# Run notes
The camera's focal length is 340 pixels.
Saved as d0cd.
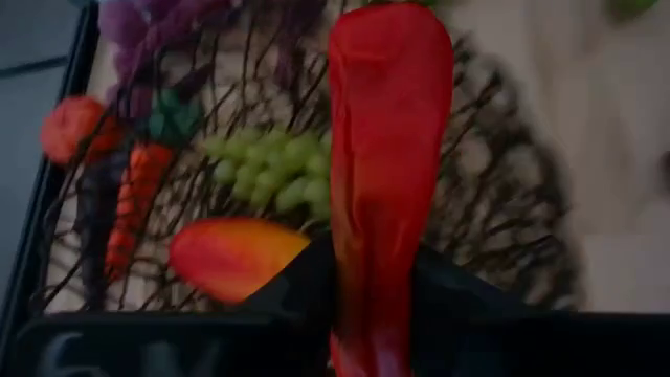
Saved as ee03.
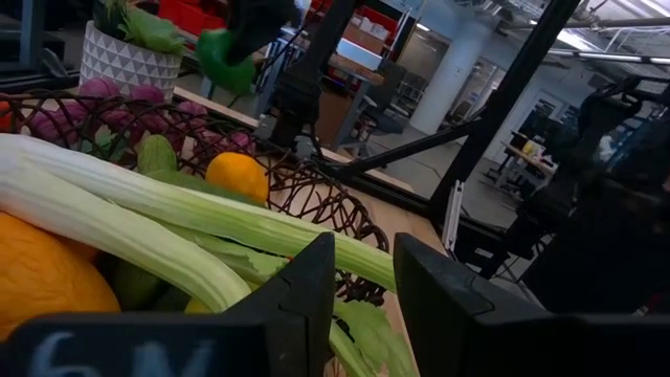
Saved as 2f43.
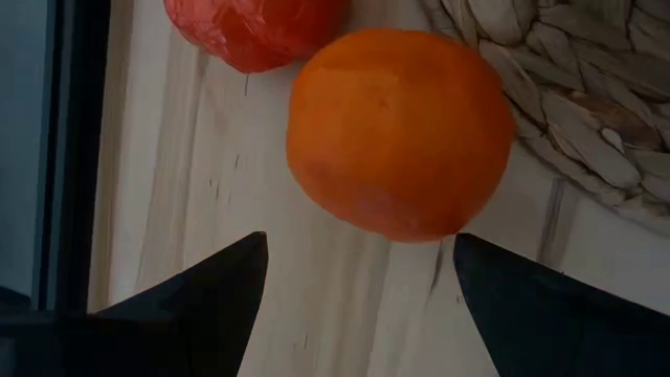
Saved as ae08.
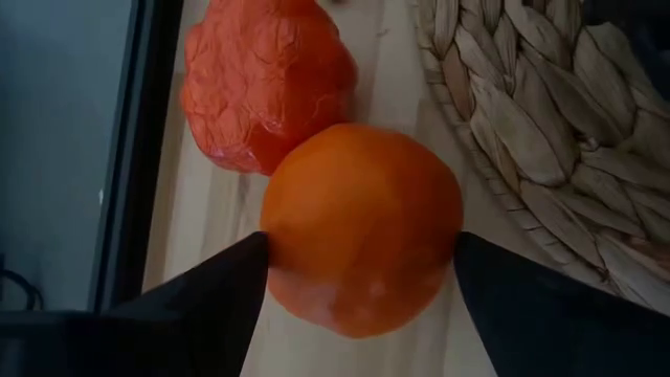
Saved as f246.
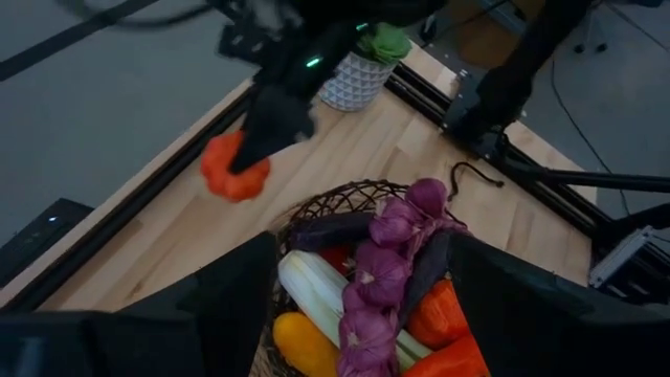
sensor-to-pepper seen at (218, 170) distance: 35.1 cm
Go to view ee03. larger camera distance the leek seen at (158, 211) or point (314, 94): point (314, 94)
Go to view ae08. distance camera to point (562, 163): 11.4 cm
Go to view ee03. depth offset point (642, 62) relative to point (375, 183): 366.7 cm
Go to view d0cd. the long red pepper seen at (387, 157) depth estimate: 8.1 cm
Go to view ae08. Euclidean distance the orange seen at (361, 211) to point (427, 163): 2.6 cm
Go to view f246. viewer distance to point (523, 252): 64.7 cm
